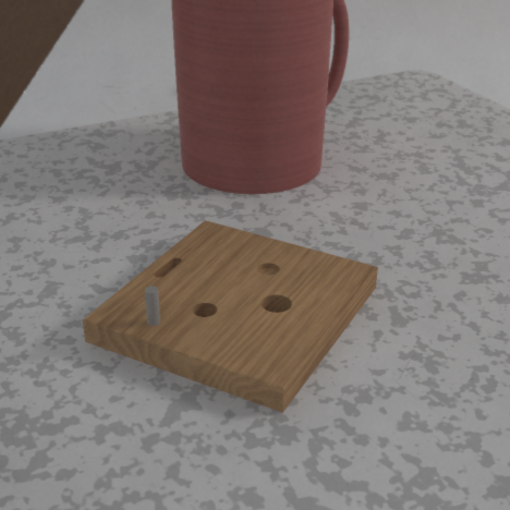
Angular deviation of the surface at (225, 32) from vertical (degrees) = 0
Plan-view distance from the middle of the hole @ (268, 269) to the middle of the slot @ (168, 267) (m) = 0.050
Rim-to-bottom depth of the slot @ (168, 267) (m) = 0.005
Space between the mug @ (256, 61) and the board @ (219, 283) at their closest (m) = 0.059
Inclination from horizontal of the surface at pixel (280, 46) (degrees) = 90
